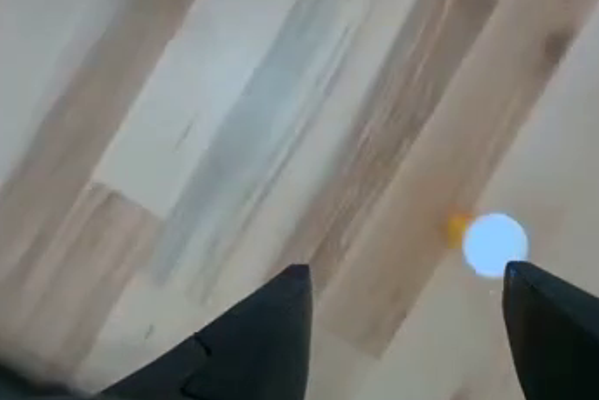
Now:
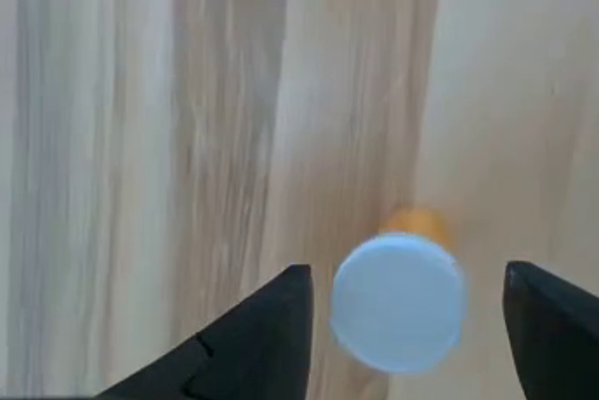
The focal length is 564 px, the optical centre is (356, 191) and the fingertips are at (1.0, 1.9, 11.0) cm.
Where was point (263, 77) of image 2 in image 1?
[420, 114]
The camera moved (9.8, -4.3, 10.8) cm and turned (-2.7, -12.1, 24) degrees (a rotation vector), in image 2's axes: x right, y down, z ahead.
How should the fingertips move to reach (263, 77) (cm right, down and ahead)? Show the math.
Same point in image 1: (420, 114)
Lens distortion: small
With the camera's turn undone = (420, 114) rotated by (2.7, 12.1, -24) degrees = (498, 38)
Shift in x = 498 - 263 = 235 px
Pixels from centre = 498 - 356 = 142 px
Depth = (focal length × move right - pixels from centre × move ahead) / shift = (564 × 9.8 - 142 × 10.8) / 235 = (5527.2 - 1533.6) / 235 = 3993.6 / 235 = 17.0 cm
Right of the camera = (x - centre x) × depth / focal length = (263 - 356) × 17.0 / 564 = -2.8 cm
Down from the camera = (y - centre y) × depth / focal length = (77 - 191) × 17.0 / 564 = -3.4 cm
From the fingertips = (right, down, depth) - fingertips = (-2.8, -3.4, 17.0) - (1.0, 1.9, 11.0) = (-3.8, -5.3, 6.0) cm
Between the fingers? no
